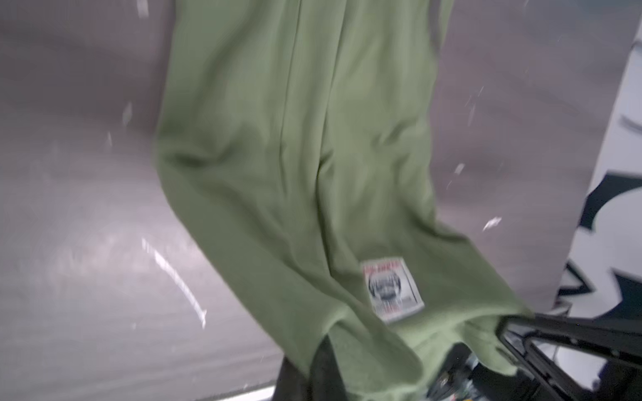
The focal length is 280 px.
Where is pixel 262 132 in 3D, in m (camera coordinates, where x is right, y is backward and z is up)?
(-0.041, -0.191, 0.044)

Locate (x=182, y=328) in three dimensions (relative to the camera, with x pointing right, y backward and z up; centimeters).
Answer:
(-10.4, -20.3, -8.9)

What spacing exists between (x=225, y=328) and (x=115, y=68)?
186 mm

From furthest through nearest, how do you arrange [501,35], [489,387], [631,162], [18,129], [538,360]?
[631,162]
[489,387]
[501,35]
[538,360]
[18,129]

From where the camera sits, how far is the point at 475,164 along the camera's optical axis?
347mm

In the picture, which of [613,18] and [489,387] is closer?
[489,387]

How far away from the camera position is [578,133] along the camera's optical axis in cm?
47.5

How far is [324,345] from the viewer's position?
87 mm

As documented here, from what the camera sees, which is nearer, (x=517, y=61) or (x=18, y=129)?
(x=18, y=129)

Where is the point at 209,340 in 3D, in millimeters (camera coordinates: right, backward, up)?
(-89, -216, -104)

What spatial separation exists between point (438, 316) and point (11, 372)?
0.26m

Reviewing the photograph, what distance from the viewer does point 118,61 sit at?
15.1 cm

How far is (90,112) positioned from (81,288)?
10.1 cm

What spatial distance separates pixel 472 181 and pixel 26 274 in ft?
1.34

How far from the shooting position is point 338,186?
227 mm

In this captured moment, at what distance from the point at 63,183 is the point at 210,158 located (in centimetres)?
8.2

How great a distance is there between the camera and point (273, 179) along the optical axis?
19.7 centimetres

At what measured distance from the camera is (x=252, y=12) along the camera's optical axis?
0.18 metres

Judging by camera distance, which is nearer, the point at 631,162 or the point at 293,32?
the point at 293,32

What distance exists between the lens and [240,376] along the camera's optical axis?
0.780 ft

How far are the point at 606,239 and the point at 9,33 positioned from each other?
806mm

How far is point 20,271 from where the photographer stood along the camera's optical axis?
0.15 metres

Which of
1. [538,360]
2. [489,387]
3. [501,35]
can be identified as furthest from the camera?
[489,387]
